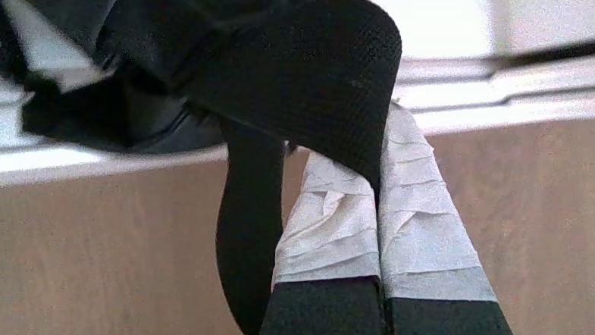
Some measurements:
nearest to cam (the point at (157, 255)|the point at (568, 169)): The point at (157, 255).
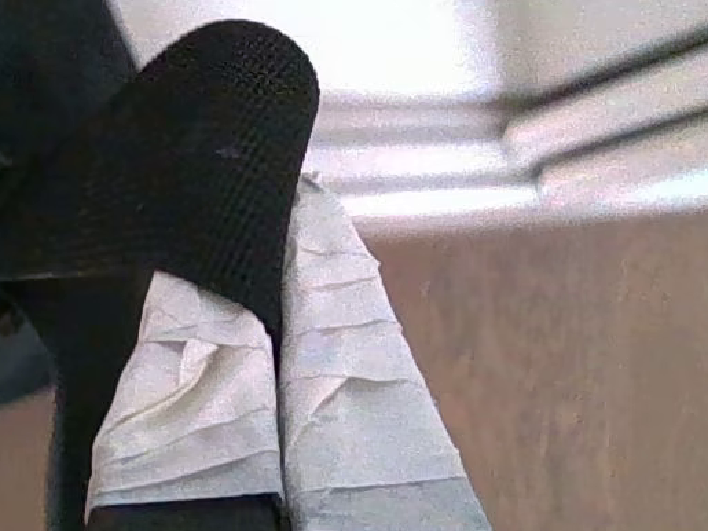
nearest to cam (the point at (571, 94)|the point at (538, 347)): The point at (571, 94).
